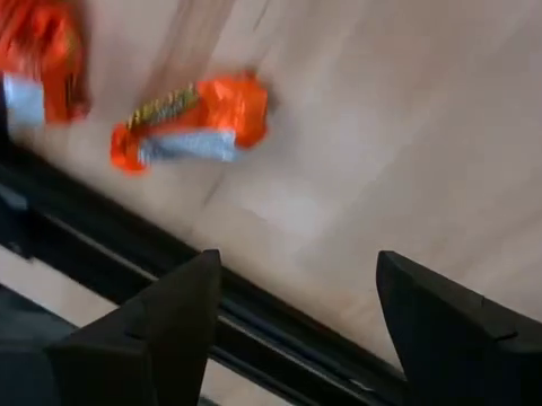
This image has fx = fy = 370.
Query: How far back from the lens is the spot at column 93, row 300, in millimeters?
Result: Depth: 274 mm.
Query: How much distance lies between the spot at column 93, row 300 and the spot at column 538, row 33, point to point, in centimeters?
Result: Close to 29.9 cm.
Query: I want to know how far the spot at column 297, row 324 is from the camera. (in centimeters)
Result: Its depth is about 23.2 cm.
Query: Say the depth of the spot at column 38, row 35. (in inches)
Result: Looks like 5.7 in.
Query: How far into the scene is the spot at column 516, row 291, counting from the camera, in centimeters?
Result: Its depth is about 17.5 cm.
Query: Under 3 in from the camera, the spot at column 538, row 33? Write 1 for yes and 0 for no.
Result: 0
